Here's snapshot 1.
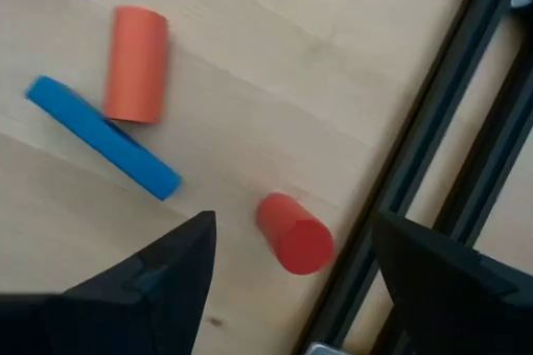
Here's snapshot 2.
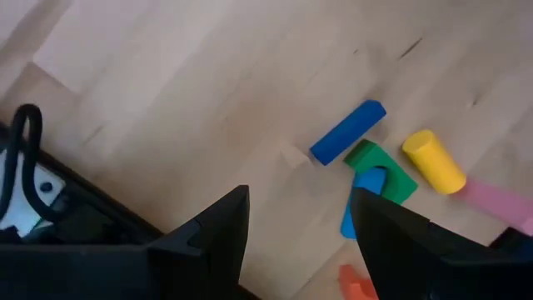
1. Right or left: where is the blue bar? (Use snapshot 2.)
right
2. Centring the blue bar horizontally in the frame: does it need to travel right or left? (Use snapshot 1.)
right
